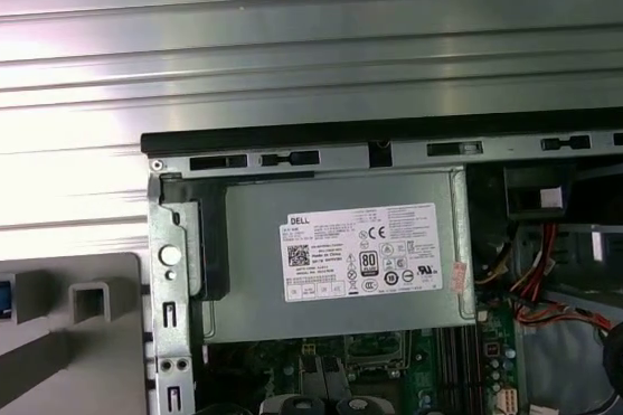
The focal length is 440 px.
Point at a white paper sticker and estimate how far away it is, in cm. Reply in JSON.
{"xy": [360, 252], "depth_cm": 21.7}
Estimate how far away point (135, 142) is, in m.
0.376
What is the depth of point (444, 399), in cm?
35.2
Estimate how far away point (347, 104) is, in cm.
38.1
